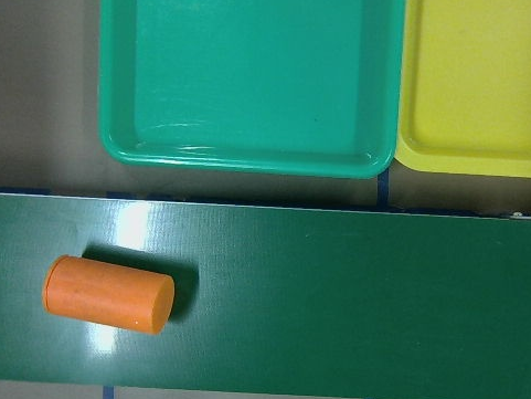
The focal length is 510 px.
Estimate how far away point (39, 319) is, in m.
0.413
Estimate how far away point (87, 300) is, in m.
0.377
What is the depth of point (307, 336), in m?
0.412
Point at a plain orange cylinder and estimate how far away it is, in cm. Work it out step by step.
Position in the image: (84, 289)
Edge pixels: (102, 323), (114, 264)
Span in the image = sqrt((114 - 102)^2 + (323 - 264)^2) = 60 px
True span ≈ 4.4 cm
Depth = focal length * true span / span in the image = 510 * 4.4 / 60 = 37.4 cm
